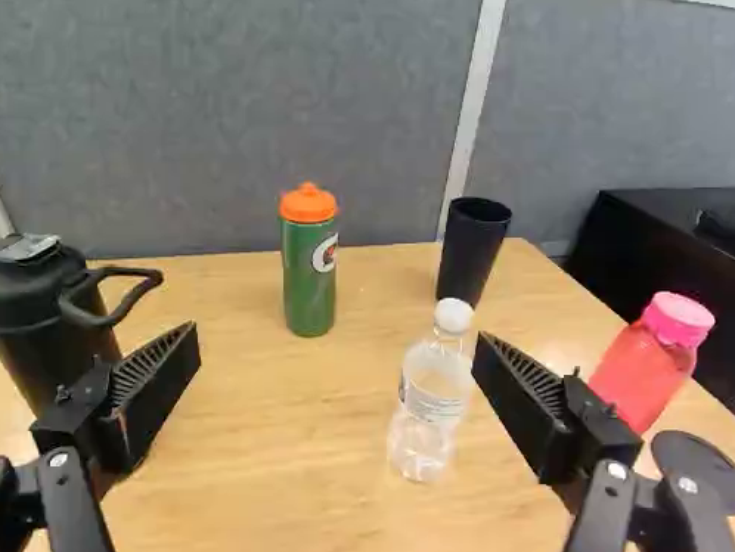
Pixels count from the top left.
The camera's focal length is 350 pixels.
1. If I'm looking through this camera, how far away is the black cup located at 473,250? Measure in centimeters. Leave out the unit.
51.2
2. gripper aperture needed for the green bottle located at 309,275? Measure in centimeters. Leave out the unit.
7.1
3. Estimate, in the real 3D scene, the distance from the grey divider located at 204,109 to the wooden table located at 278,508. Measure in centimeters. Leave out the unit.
57.8
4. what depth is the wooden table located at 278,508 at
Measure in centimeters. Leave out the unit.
33.3
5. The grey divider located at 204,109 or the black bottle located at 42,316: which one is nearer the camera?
black bottle
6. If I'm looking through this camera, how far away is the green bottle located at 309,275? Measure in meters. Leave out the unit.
0.461
